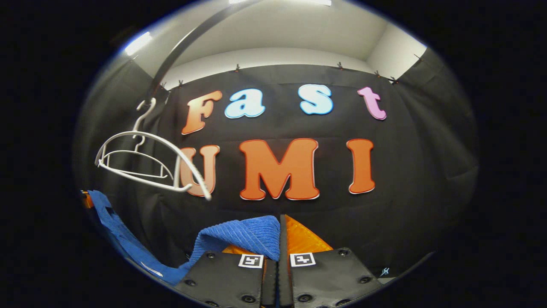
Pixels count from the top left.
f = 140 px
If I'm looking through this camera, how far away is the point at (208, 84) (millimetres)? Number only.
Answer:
847
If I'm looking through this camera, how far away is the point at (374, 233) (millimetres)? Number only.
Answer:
503
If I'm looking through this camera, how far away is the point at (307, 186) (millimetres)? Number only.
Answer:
599
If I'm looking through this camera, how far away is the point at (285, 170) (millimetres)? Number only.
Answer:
627
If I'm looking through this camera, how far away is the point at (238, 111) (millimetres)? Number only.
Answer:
742
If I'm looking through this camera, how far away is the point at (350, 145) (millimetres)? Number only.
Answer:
621
